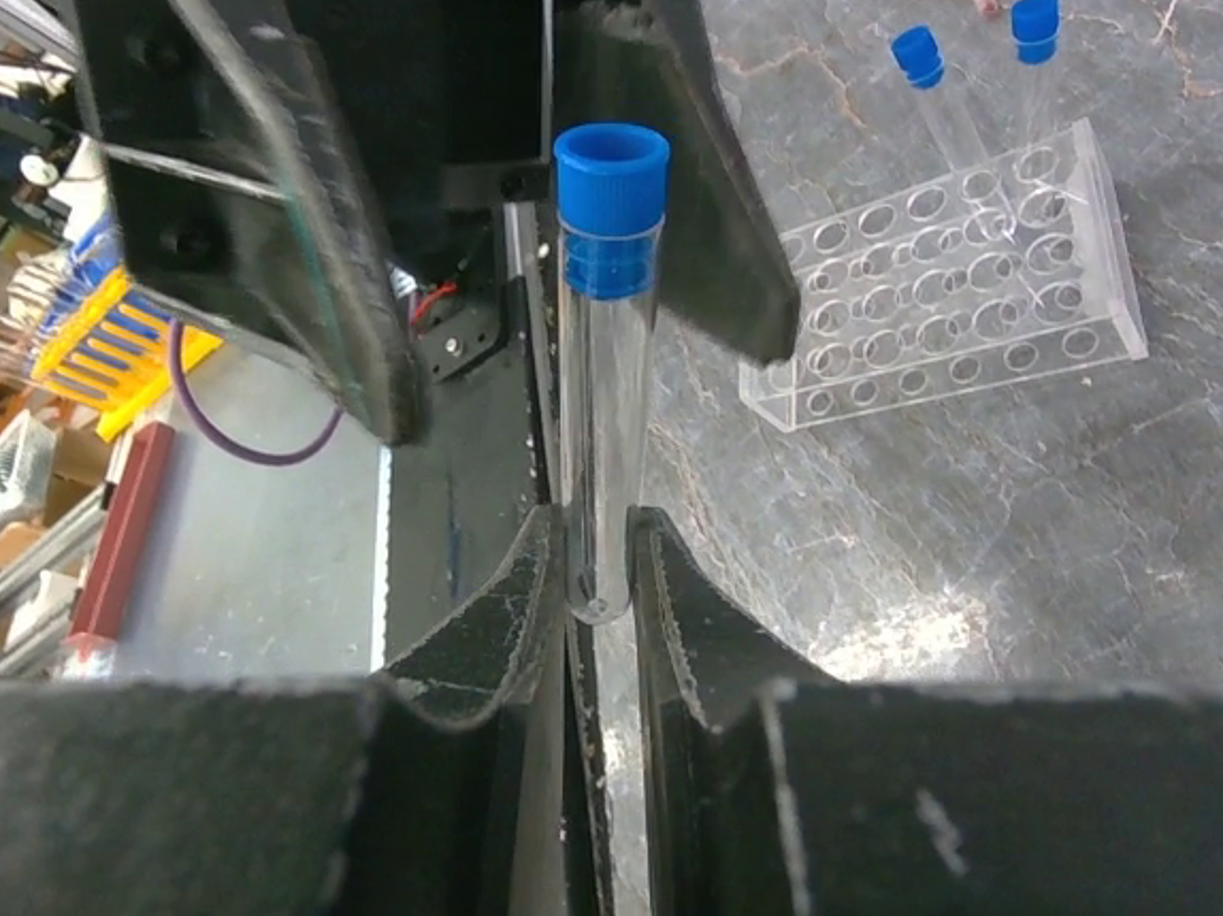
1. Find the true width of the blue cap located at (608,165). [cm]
Approximately 1.2 cm.
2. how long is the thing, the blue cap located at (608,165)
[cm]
Approximately 2.0 cm.
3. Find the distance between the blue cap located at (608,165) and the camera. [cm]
Approximately 9.2 cm.
